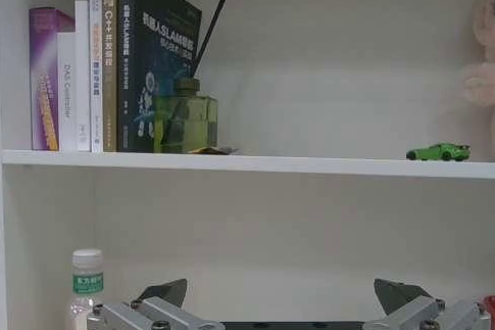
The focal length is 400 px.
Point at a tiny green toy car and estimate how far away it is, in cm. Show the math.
Location: (439, 152)
Edge pixels: (407, 151), (469, 151)
Apparent span = 469 - 407 = 62 px
Physical span: about 7.9 cm
Distance = focal length * physical span / apparent span = 400 * 7.9 / 62 = 51.0 cm
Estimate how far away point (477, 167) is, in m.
0.464
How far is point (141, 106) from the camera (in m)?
0.581
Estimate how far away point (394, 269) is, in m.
0.723
